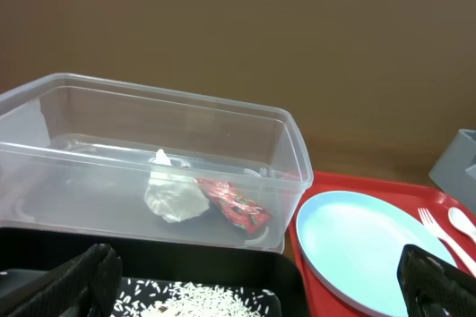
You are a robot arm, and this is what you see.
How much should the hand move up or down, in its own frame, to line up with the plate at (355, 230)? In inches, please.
down: 7.0 in

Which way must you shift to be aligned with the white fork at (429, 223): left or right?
right

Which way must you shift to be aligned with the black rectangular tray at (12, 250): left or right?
left

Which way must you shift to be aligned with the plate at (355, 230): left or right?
right

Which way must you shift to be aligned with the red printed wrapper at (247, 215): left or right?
left

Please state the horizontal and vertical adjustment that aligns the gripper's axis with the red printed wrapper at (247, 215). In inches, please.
left: 0.5 in / down: 4.0 in

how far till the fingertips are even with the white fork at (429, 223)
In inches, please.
10.2 in

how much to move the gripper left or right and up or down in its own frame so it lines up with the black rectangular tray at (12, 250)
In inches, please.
left: 8.1 in / down: 4.1 in

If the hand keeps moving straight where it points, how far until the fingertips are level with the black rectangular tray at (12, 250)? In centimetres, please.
11.0 cm

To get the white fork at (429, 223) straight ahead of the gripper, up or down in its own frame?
down

